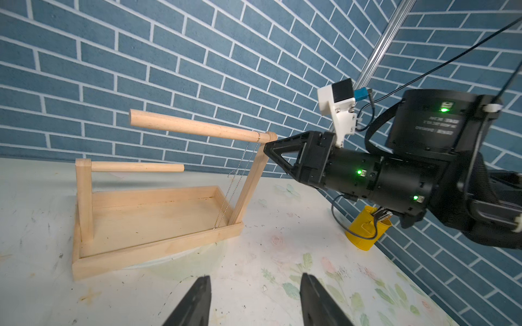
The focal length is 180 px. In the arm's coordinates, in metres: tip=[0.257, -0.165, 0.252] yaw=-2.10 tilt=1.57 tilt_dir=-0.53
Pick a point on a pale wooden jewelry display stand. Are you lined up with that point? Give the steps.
Pale wooden jewelry display stand: at (133, 226)
Spot straight below the gripper: below the image
Offset right in the image: about -0.160 m
Offset up in the image: about 0.217 m
Image right, in the arm's axes = (cos(yaw), sin(yaw)) = (cos(-2.10), sin(-2.10)) = (-0.505, -0.863)
Image up, in the arm's axes = (-sin(yaw), cos(yaw)) = (0.863, -0.505)
Move = offset right * image right + offset up * image up = -0.160 * (-0.505, -0.863) + 0.217 * (0.863, -0.505) = (0.268, 0.028) m
Target = tip + move = (0.257, -0.165) + (0.268, 0.028) = (0.525, -0.137) m
Distance to move = sqrt(0.268^2 + 0.028^2) = 0.269 m
Lined up (within 0.02 m)? 0.269 >= 0.02, so no
